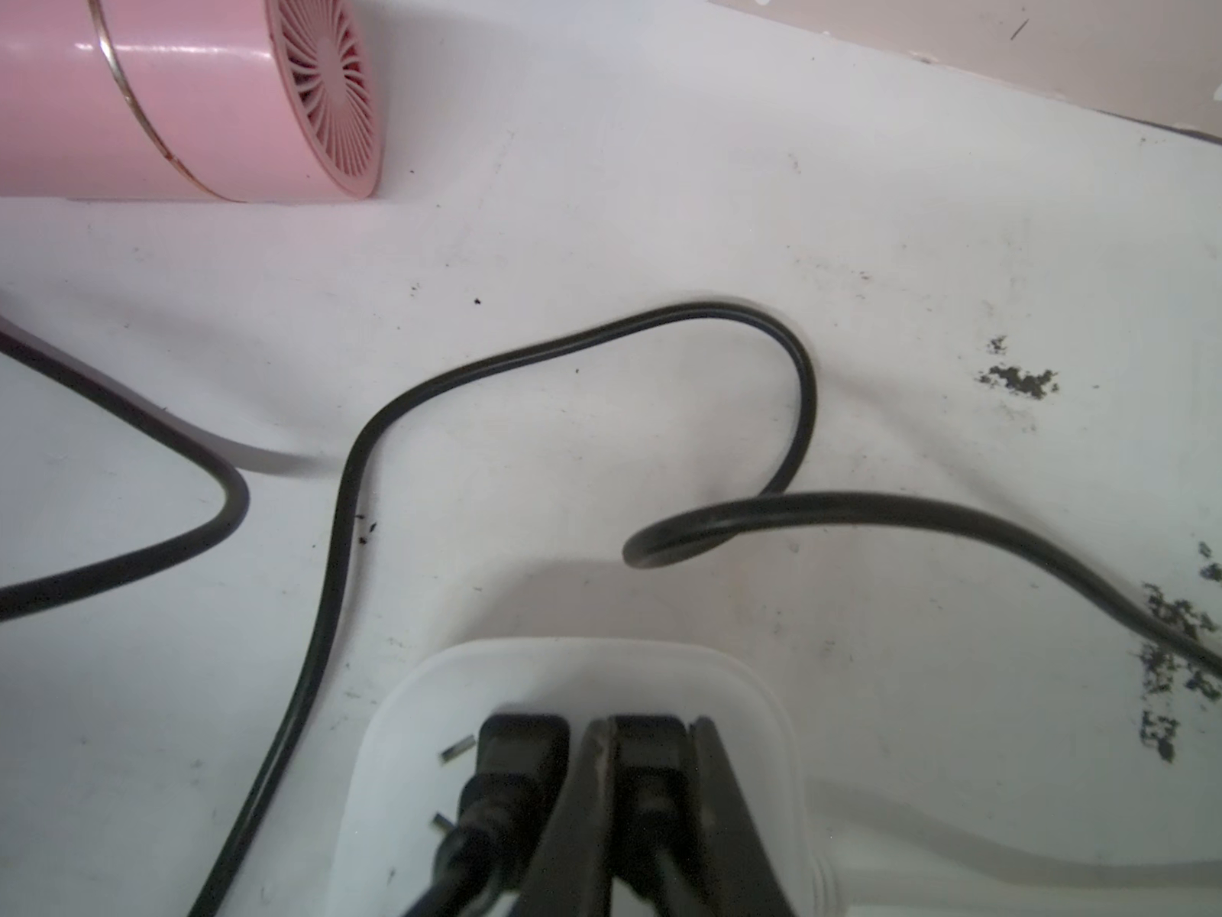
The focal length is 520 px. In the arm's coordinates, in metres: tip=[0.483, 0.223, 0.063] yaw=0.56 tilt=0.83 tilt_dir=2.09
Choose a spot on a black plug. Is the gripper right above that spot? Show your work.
Black plug: at (648, 753)
Going straight down, the gripper lands at: (654, 746)
Error right in the picture: about -0.001 m
Error up in the picture: about 0.000 m
Picture right, in the arm's axes = (cos(yaw), sin(yaw)) = (cos(0.56), sin(0.56)) = (0.847, 0.531)
Picture up, in the arm's axes = (-sin(yaw), cos(yaw)) = (-0.531, 0.847)
Move = error right * picture right + error up * picture up = -0.001 * (0.847, 0.531) + 0.000 * (-0.531, 0.847) = (-0.001, -0.001) m
Goal = tip + move = (0.483, 0.223) + (-0.001, -0.001) = (0.482, 0.222) m
Distance to move = sqrt((-0.001)^2 + (-0.001)^2) = 0.001 m
Lined up (within 0.02 m)? 0.001 < 0.02, so yes
